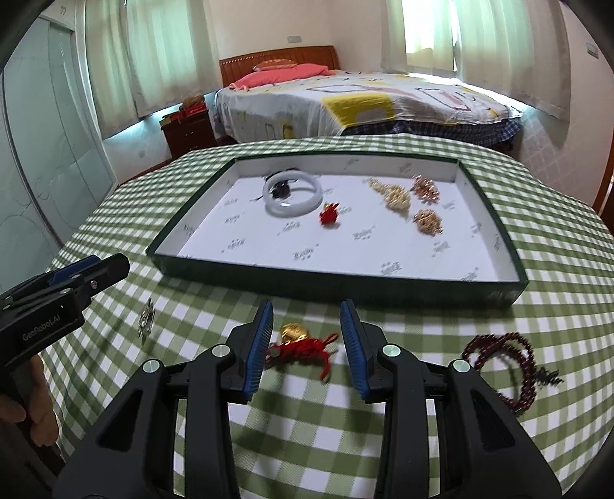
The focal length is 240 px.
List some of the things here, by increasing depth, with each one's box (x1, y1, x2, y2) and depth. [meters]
1. small red ornament: [266, 333, 338, 381], 0.136 m
2. silver hair clip: [138, 297, 155, 344], 0.173 m
3. beige beaded jewelry: [413, 210, 442, 236], 0.209 m
4. small red ornament: [319, 203, 339, 225], 0.233 m
5. beige beaded jewelry: [368, 178, 411, 211], 0.237 m
6. white ring bangle: [262, 170, 323, 217], 0.254 m
7. bed: [215, 46, 522, 147], 0.512 m
8. red pillow: [229, 63, 335, 90], 1.662 m
9. red pillow: [253, 59, 297, 71], 1.710 m
10. brown wooden nightstand: [161, 110, 217, 160], 1.787 m

